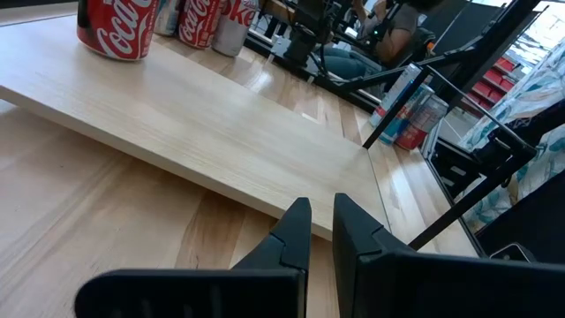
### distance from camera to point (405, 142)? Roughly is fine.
25 in

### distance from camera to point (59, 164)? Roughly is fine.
9 in

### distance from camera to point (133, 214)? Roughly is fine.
9 in

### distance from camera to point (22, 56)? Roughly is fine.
9 in

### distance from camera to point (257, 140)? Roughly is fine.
12 in

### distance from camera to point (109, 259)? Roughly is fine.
8 in

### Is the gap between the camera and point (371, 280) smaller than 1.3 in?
no

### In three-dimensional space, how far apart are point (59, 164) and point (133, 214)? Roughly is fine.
3 in

